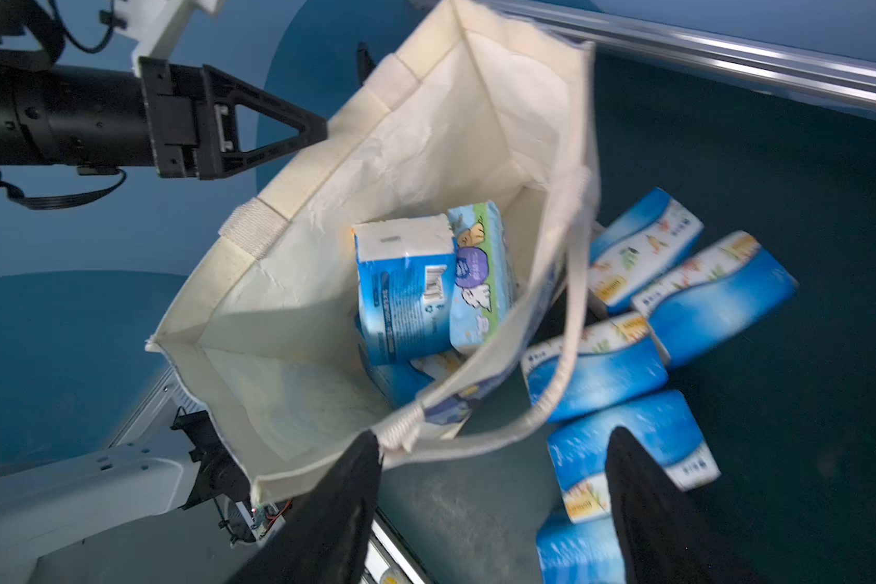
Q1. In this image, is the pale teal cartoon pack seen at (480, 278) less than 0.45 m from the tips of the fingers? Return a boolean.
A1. True

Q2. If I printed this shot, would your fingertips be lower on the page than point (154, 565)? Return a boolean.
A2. False

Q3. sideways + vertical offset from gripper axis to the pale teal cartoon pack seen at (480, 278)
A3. Left: 0.005 m, down: 0.073 m

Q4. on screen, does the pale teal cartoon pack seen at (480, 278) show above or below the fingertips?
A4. Above

